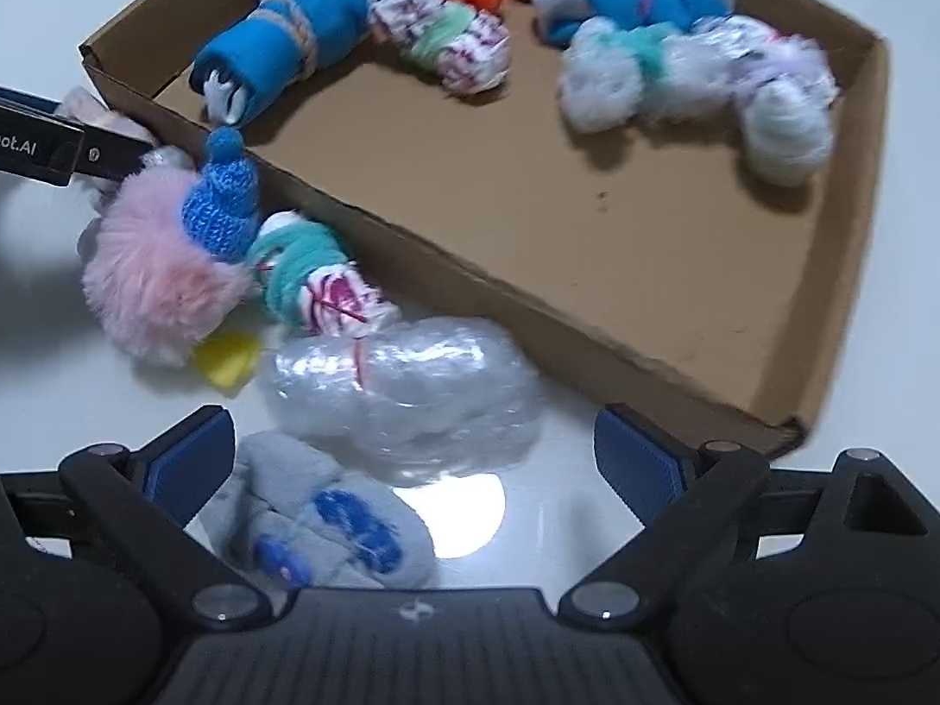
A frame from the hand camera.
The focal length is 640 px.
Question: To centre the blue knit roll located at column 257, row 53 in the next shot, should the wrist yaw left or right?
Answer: left

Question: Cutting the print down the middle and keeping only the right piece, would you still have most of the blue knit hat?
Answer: no

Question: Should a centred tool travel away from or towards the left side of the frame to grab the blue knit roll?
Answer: towards

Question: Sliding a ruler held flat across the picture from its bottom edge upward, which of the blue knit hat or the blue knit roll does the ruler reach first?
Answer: the blue knit hat

